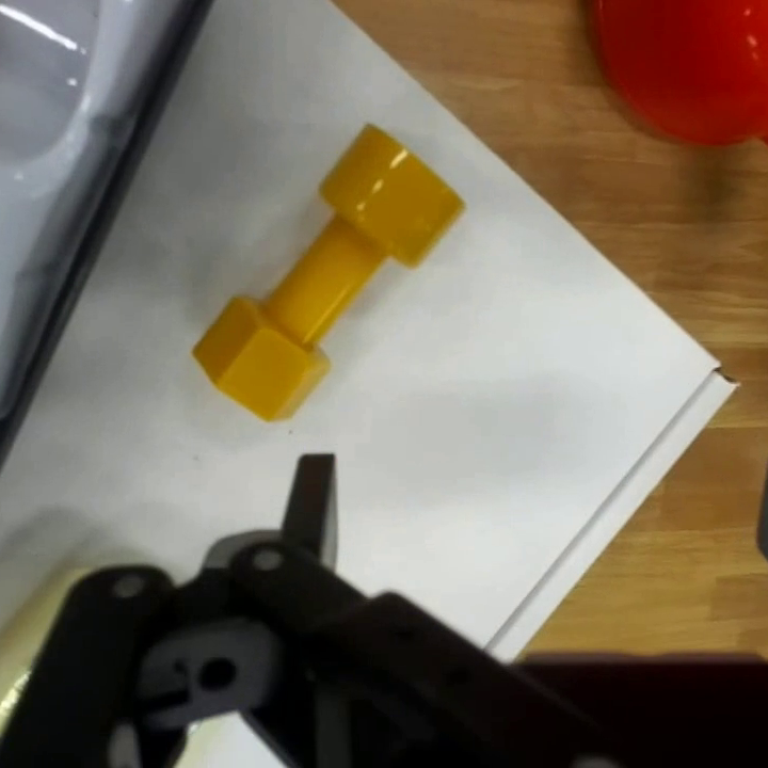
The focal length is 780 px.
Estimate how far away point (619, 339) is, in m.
0.22
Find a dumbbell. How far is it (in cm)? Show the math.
Location: (322, 280)
Endpoints: (231, 398), (420, 160)
Size in pixels = sqrt((420 - 231)^2 + (398 - 160)^2) = 304 px
Physical size: about 6.6 cm
Distance = focal length * physical size / size in pixels = 780 * 6.6 / 304 = 16.9 cm
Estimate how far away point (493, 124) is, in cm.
30.3
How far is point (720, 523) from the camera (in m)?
0.39
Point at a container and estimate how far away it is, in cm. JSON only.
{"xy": [19, 641], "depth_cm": 18.2}
